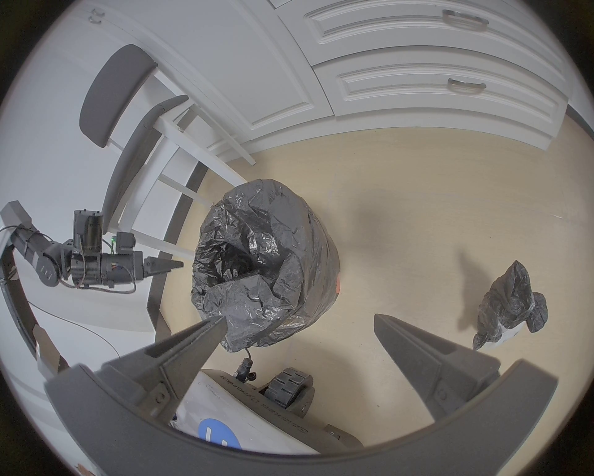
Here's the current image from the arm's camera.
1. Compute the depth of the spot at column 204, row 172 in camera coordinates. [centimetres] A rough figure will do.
103 cm
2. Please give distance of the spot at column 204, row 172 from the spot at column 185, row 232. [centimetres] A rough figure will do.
47 cm
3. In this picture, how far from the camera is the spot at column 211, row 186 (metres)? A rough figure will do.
0.91 m
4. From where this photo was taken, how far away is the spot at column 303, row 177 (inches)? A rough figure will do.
21 in
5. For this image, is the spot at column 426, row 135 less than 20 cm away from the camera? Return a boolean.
False
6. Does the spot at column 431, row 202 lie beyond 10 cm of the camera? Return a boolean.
True
